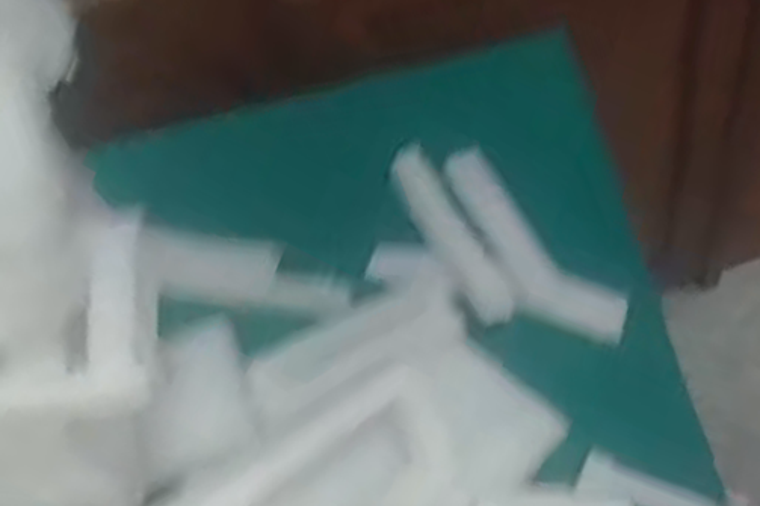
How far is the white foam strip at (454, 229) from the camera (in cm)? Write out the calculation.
Opposite edges: (396, 154), (504, 322)
True size ≈ 13.7 cm
Size in the image = √((504 - 396)² + (322 - 154)²) = 200 px
Focal length ≈ 1120 px
Depth = focal length · true size / size in the image = 1120 · 13.7 / 200 = 76.7 cm
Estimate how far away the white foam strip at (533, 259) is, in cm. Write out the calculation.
Opposite edges: (442, 167), (617, 343)
True size ≈ 17.1 cm
Size in the image = √((617 - 442)² + (343 - 167)²) = 248 px
Depth = focal length · true size / size in the image = 1120 · 17.1 / 248 = 77.2 cm
